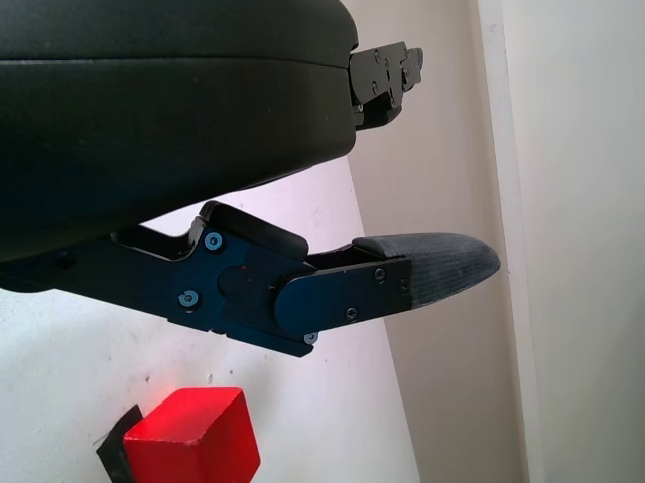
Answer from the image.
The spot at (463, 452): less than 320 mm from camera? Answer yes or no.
no
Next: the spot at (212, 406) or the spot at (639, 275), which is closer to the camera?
the spot at (212, 406)
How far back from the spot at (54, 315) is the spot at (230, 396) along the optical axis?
37 mm
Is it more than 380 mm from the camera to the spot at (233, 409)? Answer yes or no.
no
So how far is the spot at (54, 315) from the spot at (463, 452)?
615 mm
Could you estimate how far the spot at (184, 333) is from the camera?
206 mm
